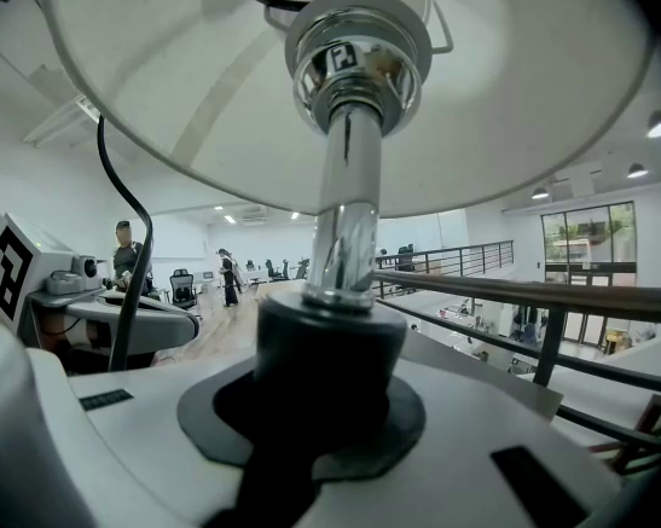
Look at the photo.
Roughly how far is point column 435, row 317 from point column 452, row 286 in the actual scene?
24.8 cm
Estimate the true distance between point column 151, row 348 and point column 184, row 289.
437.1 cm
What is the depth value of point column 427, row 342?
73.5 cm
Between point column 452, row 286 and point column 151, row 348, what's closest to the camera?
point column 151, row 348
Which has the larger depth value, point column 209, row 196 or point column 418, row 341?
point column 209, row 196
How far is point column 184, row 289 from me, looking through this camera?
321.6 cm
Tell me how far into the scene point column 435, row 317 sits, measured from the camera.
89.8 cm
